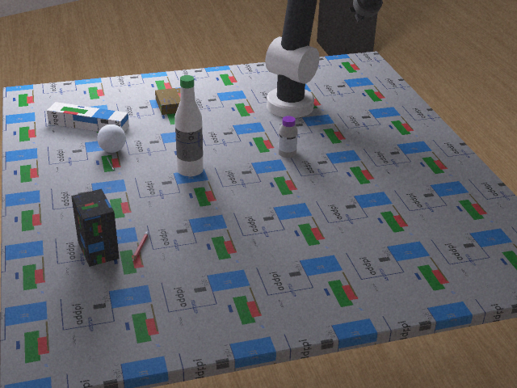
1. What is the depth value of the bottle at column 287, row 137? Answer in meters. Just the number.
1.77
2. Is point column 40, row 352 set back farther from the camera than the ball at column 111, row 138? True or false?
false
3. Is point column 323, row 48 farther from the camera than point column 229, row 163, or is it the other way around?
point column 323, row 48
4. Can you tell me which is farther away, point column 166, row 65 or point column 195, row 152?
point column 166, row 65
